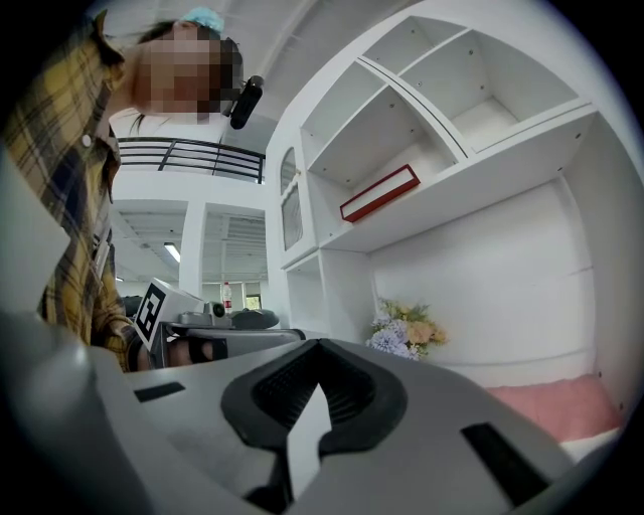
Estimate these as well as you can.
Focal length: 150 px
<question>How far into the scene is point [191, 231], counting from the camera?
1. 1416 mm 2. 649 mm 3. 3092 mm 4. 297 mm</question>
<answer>1</answer>
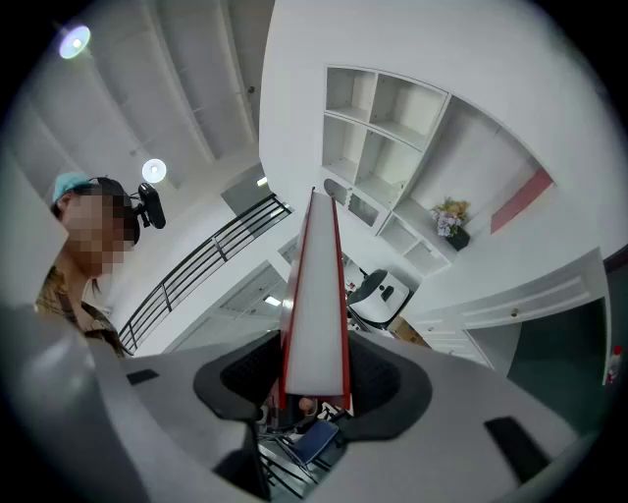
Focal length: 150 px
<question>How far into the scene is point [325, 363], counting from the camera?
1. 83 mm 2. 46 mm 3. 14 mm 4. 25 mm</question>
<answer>1</answer>
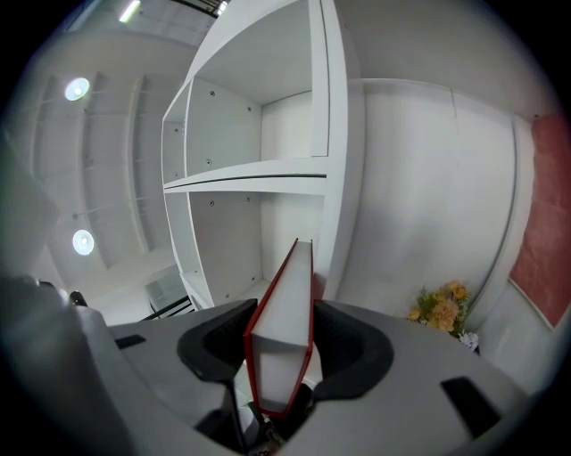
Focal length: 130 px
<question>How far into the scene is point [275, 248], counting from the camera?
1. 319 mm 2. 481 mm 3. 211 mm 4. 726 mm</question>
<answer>2</answer>
